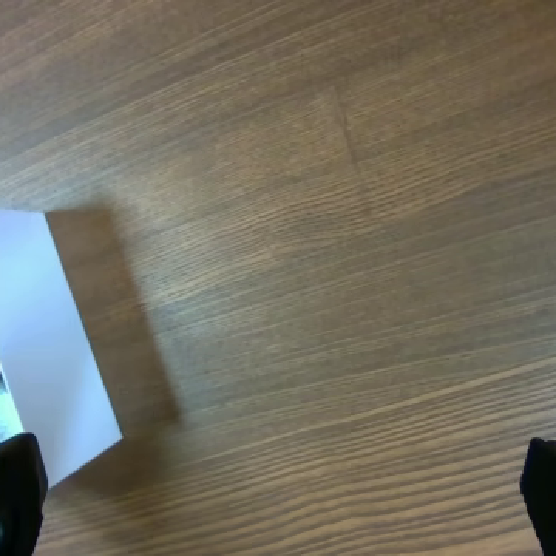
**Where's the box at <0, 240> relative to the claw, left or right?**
From what I can see, left.

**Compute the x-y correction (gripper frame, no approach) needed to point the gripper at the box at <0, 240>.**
Move the gripper 20.3 cm left and 4.7 cm down.

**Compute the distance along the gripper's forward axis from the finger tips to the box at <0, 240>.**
Approximately 24.5 cm.

